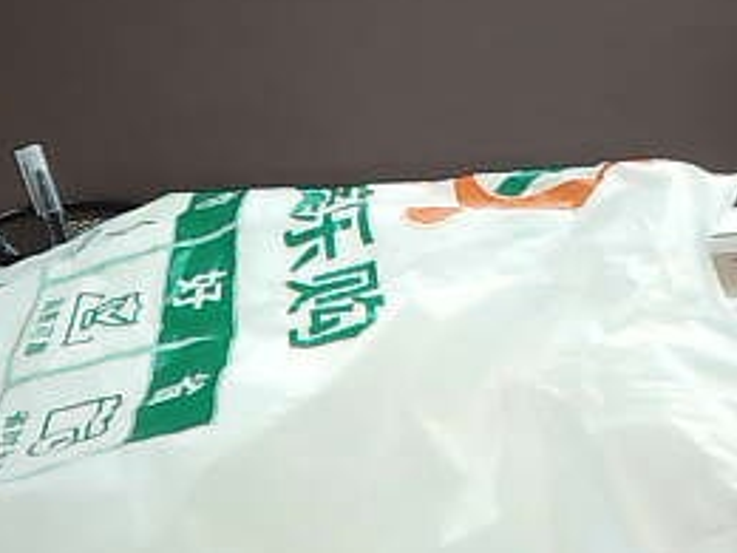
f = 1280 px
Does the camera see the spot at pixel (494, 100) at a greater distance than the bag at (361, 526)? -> yes
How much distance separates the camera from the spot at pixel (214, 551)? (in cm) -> about 28.2 cm
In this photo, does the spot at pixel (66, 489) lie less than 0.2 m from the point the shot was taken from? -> no
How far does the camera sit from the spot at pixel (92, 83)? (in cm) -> about 75.1 cm
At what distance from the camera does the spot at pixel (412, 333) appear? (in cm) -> about 30.6 cm
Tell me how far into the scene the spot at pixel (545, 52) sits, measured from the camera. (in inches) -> about 30.6 in
